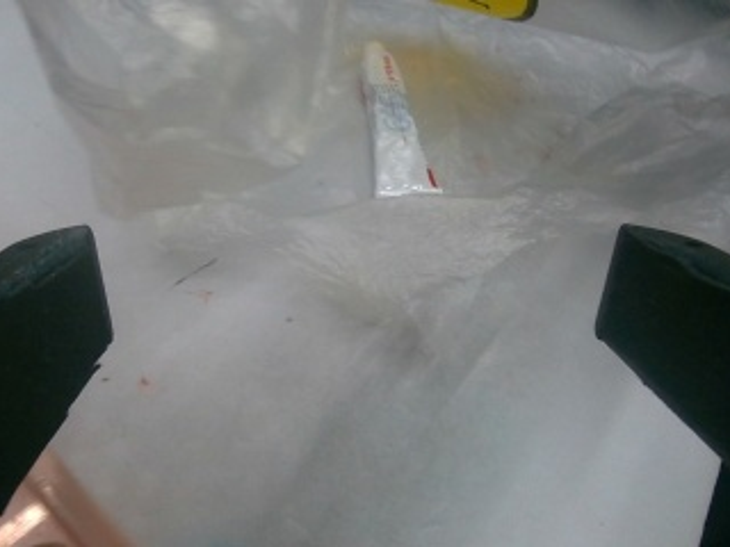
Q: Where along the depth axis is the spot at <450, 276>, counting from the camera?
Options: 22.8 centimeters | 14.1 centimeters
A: 22.8 centimeters
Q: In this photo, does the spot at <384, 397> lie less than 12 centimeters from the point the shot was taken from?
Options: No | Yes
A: No
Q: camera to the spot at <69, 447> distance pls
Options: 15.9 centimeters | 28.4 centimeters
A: 15.9 centimeters
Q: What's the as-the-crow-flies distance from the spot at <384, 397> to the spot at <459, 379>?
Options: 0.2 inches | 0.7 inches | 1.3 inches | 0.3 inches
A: 1.3 inches
